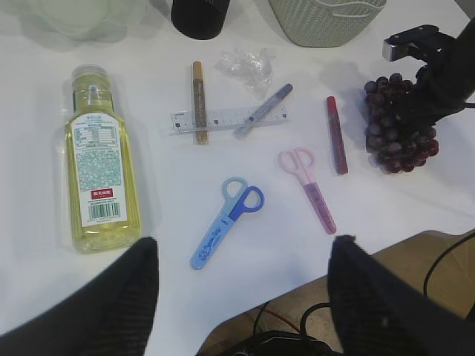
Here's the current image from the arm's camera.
| the bottle at (102, 192) side relative to gripper (left/right) | left |
| camera depth of the bottle at (102, 192) (mm) | 333 |
| jaw tip to the blue scissors at (234, 207) distance (mm) | 304 |
